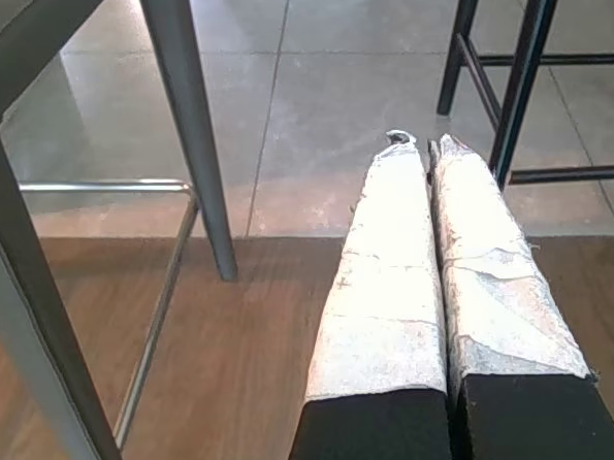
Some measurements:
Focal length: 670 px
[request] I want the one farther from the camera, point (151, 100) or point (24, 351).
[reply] point (151, 100)
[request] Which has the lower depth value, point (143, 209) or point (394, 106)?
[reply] point (143, 209)
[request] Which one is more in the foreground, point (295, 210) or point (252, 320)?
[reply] point (252, 320)
